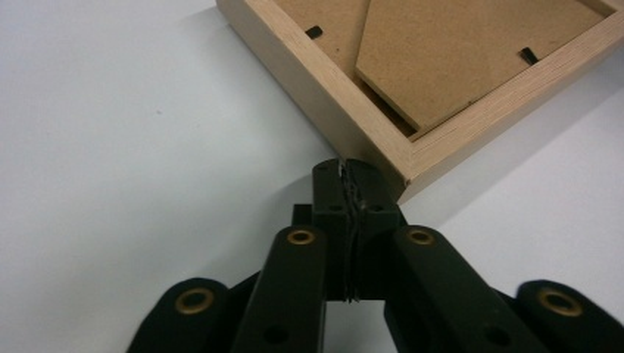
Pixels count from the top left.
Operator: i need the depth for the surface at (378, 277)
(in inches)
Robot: I'd estimate 2.8 in.
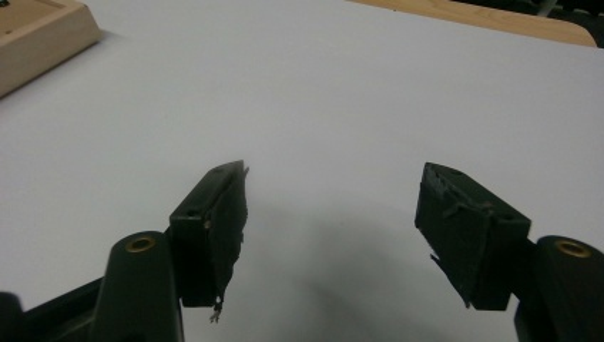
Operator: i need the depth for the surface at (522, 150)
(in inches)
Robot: I'd estimate 7.6 in.
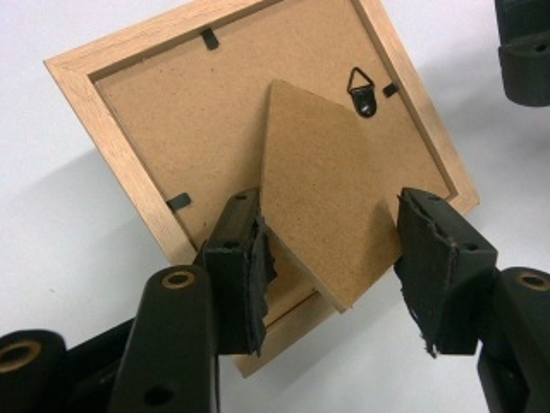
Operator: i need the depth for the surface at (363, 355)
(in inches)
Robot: I'd estimate 6.0 in.
